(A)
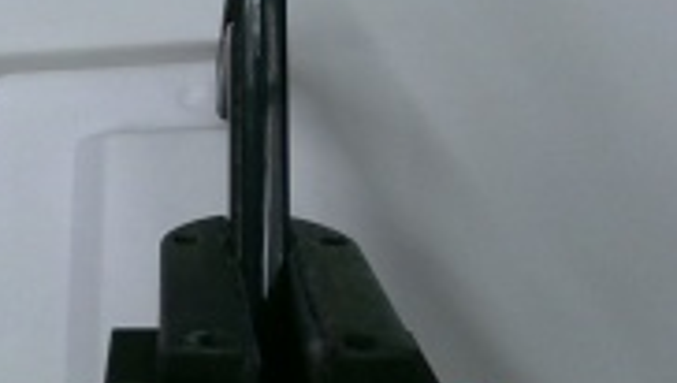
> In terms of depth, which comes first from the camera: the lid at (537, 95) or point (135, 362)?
point (135, 362)
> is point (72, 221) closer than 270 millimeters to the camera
yes
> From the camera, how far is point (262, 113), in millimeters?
93
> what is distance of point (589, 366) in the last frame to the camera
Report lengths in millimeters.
119
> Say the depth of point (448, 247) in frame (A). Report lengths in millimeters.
126
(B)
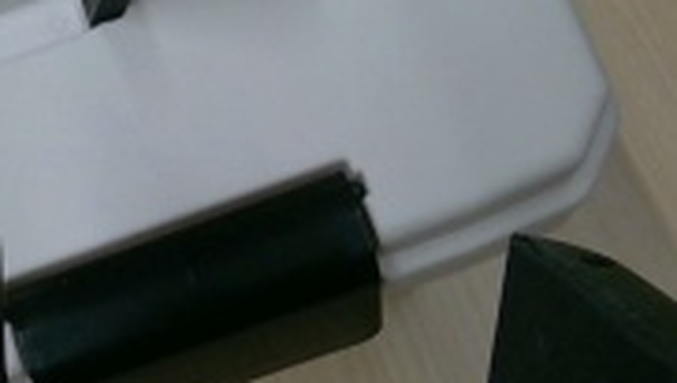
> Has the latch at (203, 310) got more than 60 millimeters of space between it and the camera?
yes
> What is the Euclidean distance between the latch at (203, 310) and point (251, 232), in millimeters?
17
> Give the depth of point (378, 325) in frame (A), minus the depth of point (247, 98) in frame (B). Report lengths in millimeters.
-76
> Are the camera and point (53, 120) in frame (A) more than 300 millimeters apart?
no
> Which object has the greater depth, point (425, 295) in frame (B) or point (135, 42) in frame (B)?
point (425, 295) in frame (B)
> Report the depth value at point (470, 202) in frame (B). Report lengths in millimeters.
155
